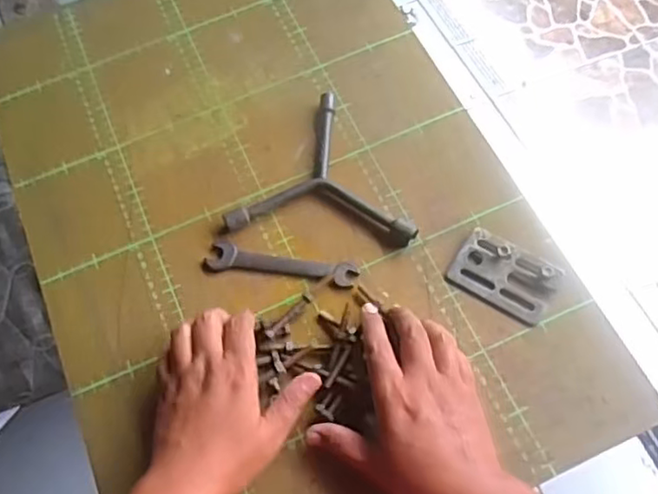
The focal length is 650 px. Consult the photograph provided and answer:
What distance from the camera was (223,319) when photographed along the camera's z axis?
1.562 feet

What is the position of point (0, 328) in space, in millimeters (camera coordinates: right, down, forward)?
(-553, 137, 1094)

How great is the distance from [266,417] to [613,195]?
140.5cm

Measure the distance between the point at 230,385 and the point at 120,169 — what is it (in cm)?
24.0

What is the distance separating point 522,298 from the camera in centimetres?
50.9

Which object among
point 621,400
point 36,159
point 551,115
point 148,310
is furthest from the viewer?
point 551,115

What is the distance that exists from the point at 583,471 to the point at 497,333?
0.94 m

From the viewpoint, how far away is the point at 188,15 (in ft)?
2.11

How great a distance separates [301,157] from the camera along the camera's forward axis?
22.54 inches

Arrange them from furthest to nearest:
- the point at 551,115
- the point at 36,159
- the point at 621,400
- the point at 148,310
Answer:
the point at 551,115, the point at 36,159, the point at 148,310, the point at 621,400

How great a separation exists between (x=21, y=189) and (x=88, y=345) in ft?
0.53

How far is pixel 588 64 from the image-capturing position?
1.74m

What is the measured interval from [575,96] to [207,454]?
1.57m

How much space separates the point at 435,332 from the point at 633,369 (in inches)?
5.89

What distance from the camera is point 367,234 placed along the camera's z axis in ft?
1.75

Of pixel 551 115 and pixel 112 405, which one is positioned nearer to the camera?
pixel 112 405

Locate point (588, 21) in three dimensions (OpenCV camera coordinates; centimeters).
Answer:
(70.1, -61.0, 177.1)

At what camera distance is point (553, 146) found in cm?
166.7

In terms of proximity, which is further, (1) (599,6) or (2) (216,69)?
(1) (599,6)

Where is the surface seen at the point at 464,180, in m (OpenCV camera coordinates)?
(0.116, -0.057, 0.556)

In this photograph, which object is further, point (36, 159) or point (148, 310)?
point (36, 159)

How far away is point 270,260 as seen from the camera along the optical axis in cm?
52.9

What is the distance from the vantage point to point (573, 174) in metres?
1.65
